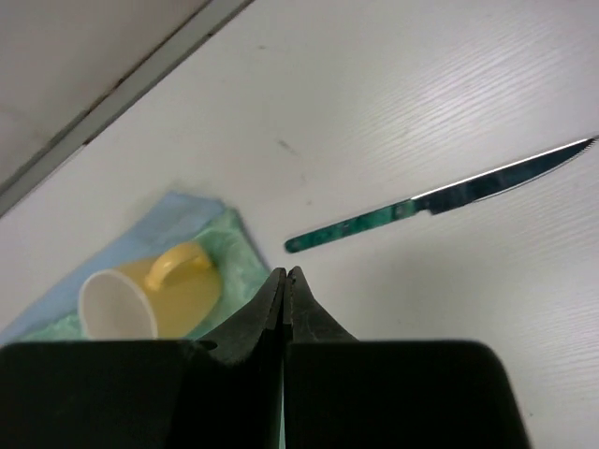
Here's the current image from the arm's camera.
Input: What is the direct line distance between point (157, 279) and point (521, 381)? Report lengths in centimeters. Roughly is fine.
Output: approximately 28 cm
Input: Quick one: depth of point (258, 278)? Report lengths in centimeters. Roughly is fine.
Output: approximately 33 cm
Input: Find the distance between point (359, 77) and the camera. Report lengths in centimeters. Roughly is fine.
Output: approximately 28 cm
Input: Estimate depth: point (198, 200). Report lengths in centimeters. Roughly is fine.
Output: approximately 35 cm
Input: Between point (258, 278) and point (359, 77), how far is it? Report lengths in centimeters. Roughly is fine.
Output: approximately 19 cm
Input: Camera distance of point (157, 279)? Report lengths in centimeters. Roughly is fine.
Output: approximately 27 cm
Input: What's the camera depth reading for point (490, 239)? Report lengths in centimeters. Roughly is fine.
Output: approximately 26 cm
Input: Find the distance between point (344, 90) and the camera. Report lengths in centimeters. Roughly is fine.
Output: approximately 29 cm
